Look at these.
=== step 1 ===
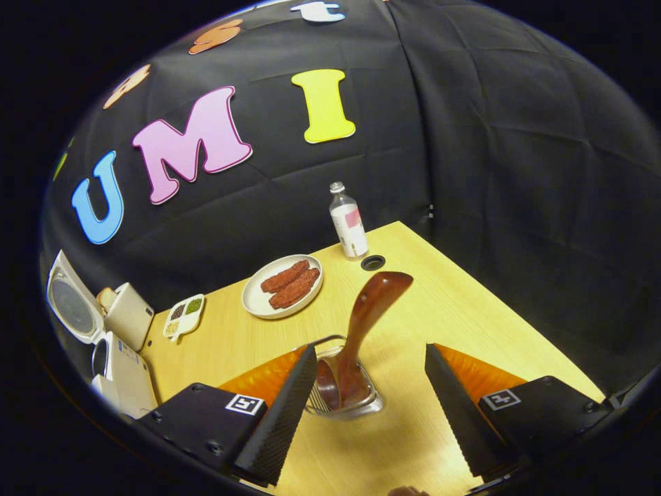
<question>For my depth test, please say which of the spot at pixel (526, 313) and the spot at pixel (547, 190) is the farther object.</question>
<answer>spot at pixel (526, 313)</answer>
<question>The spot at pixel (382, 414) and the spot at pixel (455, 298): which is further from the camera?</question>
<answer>spot at pixel (455, 298)</answer>
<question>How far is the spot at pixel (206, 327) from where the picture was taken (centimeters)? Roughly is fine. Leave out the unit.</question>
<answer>45</answer>
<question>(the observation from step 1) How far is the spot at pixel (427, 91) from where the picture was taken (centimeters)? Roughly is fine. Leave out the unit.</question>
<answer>54</answer>
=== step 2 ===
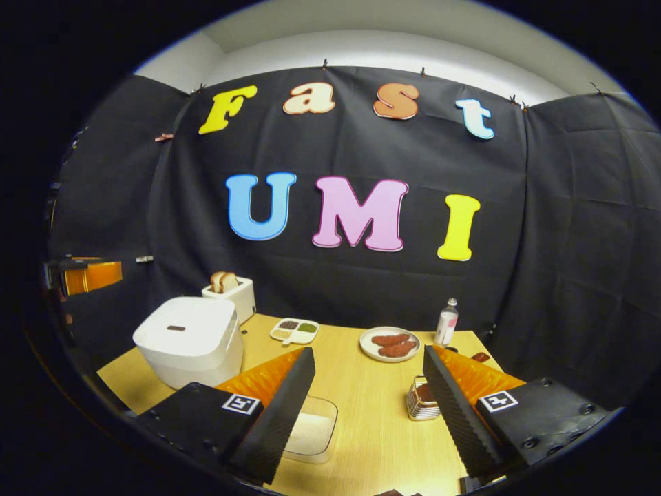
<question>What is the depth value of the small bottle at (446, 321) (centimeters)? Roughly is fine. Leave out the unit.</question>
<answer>62</answer>
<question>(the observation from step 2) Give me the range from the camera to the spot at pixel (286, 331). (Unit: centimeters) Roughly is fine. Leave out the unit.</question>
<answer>72</answer>
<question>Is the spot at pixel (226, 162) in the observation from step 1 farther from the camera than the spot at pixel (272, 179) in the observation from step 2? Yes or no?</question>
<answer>No.</answer>
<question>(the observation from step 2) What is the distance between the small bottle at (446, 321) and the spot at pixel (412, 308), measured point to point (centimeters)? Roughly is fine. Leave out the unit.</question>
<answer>25</answer>
